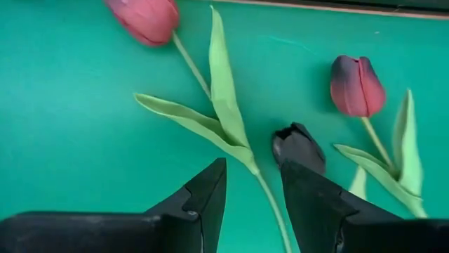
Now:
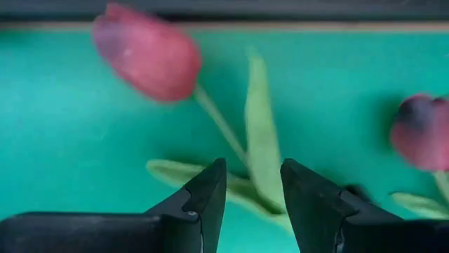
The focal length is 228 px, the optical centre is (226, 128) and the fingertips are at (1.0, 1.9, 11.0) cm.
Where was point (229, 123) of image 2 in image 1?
[198, 69]
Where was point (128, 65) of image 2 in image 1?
[122, 6]
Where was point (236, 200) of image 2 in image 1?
[202, 132]
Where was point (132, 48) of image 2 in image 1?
out of view
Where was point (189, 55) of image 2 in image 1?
[168, 4]
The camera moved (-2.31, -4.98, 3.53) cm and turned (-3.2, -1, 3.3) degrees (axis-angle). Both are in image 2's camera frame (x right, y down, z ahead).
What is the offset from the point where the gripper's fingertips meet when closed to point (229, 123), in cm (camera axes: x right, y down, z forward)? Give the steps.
Same point in image 1: (198, 69)
Lens distortion: small
Corrected for the turn = (198, 69) rotated by (3.2, 1, -3.3) degrees = (198, 57)
Disparity in y = 57 − 123 = -66 px
Pixels from centre = 57 − 128 = -71 px
Depth = (focal length × move down − pixels from centre × move ahead) ÷ disparity = (228 × (-4.98) − (-71) × 3.53) ÷ (-66) = (-1135.44 − (-250.63)) ÷ (-66) = -884.81 ÷ (-66) = 13.4 cm
Right of the camera = (x − centre x) × depth ÷ focal length = (229 − 226) × 13.4 ÷ 228 = 0.2 cm
Down from the camera = (y − centre y) × depth ÷ focal length = (123 − 128) × 13.4 ÷ 228 = -0.3 cm
Offset = (right, down, depth) − fingertips = (0.2, -0.3, 13.4) − (1.0, 1.9, 11.0) = (-0.8, -2.2, 2.4) cm
Is that point where the fingertips would close? no
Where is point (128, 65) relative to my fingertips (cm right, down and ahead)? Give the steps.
Same point in image 1: (122, 6)
Lens distortion: small
Corrected for the turn = (122, 6) rotated by (3.2, 1, -3.3) degrees = (116, -3)
Disparity in y = -3 − 65 = -68 px
Pixels from centre = -3 − 128 = -131 px
Depth = (focal length × move down − pixels from centre × move ahead) ÷ disparity = (228 × (-4.98) − (-131) × 3.53) ÷ (-68) = (-1135.44 − (-462.43)) ÷ (-68) = -673.01 ÷ (-68) = 9.9 cm
Right of the camera = (x − centre x) × depth ÷ focal length = (128 − 226) × 9.9 ÷ 228 = -4.3 cm
Down from the camera = (y − centre y) × depth ÷ focal length = (65 − 128) × 9.9 ÷ 228 = -2.7 cm
Offset = (right, down, depth) − fingertips = (-4.3, -2.7, 9.9) − (1.0, 1.9, 11.0) = (-5.3, -4.6, -1.1) cm
Is that point where the fingertips would close? no
